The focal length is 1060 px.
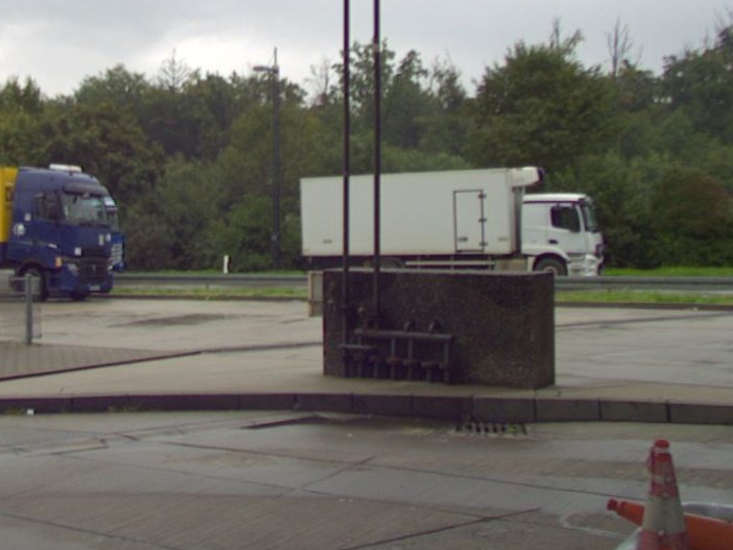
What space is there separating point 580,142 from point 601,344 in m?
29.9

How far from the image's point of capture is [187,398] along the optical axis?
9.49 metres

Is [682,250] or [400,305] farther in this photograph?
[682,250]

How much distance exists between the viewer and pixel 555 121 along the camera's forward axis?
148ft

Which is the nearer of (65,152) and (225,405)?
(225,405)

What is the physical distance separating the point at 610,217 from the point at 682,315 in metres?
19.4

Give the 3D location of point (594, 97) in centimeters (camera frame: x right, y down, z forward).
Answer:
(898, -704, 4603)

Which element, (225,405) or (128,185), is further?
(128,185)

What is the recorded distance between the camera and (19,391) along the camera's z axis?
9.47 m

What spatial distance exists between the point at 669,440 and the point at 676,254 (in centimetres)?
3704

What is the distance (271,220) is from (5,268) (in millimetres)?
18071

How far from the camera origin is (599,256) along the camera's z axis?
3775 cm

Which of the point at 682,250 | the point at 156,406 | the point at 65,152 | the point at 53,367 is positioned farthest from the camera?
the point at 65,152

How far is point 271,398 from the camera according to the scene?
963 cm

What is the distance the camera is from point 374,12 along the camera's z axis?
34.1 ft

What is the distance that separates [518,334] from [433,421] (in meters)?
1.20

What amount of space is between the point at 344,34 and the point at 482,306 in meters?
2.88

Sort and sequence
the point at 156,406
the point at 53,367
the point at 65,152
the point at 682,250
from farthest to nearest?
the point at 65,152
the point at 682,250
the point at 53,367
the point at 156,406

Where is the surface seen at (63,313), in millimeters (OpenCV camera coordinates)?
(-7324, 961, 25114)

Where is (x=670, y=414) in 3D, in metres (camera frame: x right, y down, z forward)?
(2.39, 1.09, 9.48)

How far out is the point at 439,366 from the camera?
10.4 metres

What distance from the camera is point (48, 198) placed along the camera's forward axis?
29.4 m

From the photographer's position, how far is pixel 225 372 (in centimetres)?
1142
